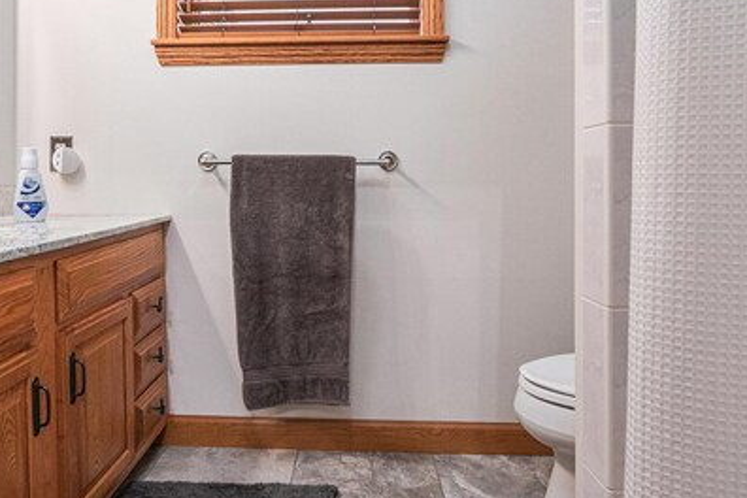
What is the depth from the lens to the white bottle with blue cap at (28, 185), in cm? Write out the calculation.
Edge pixels: (31, 147), (30, 222)
Actual span across the line of sight ≈ 22.4 cm
Span in pixels = √((31 − 30)² + (222 − 147)²) = 75 px
Focal length ≈ 510 px
Depth = focal length × actual span ÷ span in pixels = 510 × 22.4 ÷ 75 = 152.3 cm
